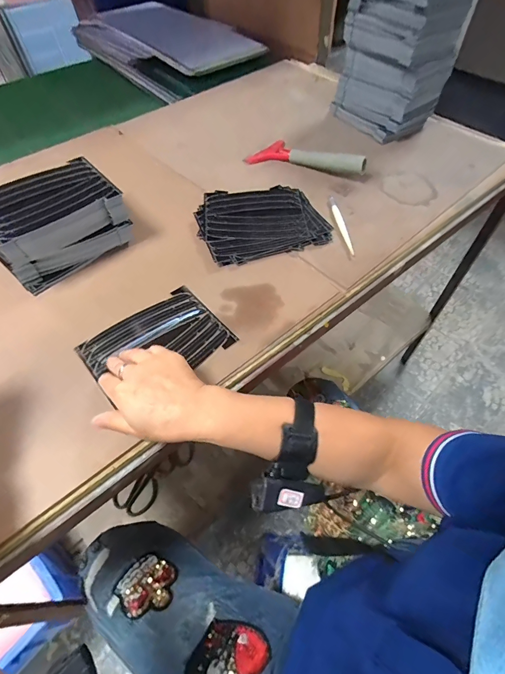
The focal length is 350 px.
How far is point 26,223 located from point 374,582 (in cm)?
54.6

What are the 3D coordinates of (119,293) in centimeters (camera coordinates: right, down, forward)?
(-18.3, -5.9, 48.3)

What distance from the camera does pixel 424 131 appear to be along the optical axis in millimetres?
694

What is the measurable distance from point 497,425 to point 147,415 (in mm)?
1215

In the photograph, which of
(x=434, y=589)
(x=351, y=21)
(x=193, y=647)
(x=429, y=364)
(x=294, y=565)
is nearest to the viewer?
(x=434, y=589)

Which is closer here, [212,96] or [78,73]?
[212,96]

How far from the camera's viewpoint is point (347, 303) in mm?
479

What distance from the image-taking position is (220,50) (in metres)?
1.028

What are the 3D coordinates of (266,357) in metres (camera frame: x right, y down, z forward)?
(0.017, 0.025, 0.429)

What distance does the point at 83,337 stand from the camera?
0.429m

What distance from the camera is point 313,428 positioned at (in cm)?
33.8

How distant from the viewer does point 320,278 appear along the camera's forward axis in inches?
19.40

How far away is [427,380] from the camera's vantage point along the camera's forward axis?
120.3cm

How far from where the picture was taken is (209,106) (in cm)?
73.2

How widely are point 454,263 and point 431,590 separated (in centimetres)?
145.3

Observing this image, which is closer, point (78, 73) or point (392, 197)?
point (392, 197)

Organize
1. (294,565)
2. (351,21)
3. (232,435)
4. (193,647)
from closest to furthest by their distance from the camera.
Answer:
(232,435)
(193,647)
(294,565)
(351,21)

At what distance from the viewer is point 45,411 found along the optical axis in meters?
0.382

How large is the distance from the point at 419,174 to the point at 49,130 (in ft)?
2.792

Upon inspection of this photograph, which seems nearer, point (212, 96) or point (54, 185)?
point (54, 185)

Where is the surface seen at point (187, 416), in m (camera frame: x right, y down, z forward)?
(-0.059, 0.072, 0.317)

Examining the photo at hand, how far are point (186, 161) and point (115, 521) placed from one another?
76.8 cm

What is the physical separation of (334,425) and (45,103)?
3.485 feet
